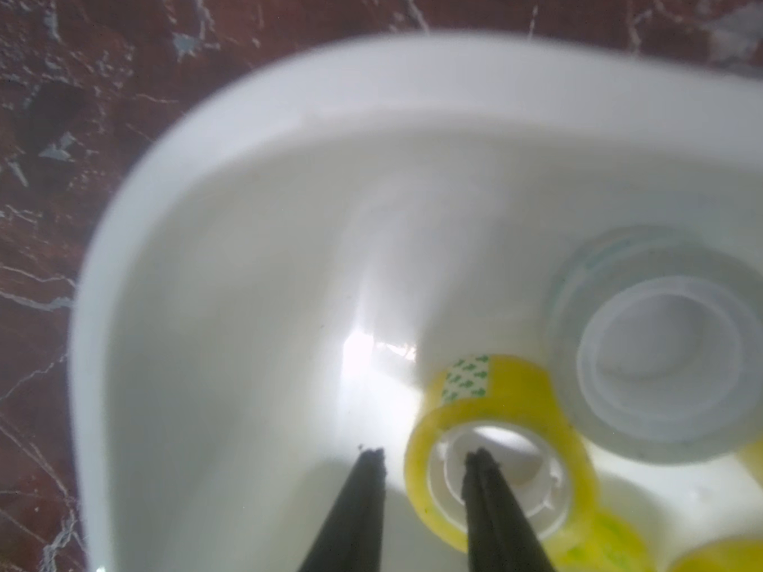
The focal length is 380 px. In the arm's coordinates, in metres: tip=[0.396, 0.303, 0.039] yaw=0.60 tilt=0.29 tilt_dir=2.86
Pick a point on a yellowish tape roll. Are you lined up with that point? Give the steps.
Yellowish tape roll: at (490, 407)
Going straight down, the gripper lands at: (427, 461)
Gap right in the image ≈ 0.015 m
Gap up in the image ≈ 0.017 m
Image right, in the arm's axes = (cos(yaw), sin(yaw)) = (cos(0.60), sin(0.60)) = (0.825, 0.565)
Image up, in the arm's axes = (-sin(yaw), cos(yaw)) = (-0.565, 0.825)
Move = gap right · image right + gap up · image up = 0.015 · (0.825, 0.565) + 0.017 · (-0.565, 0.825) = (0.003, 0.022) m
Target = tip + move = (0.396, 0.303) + (0.003, 0.022) = (0.399, 0.325) m
Length of the move = √(0.003² + 0.022²) = 0.022 m
Lined up (within 0.02 m)? 0.022 ≥ 0.02, so no
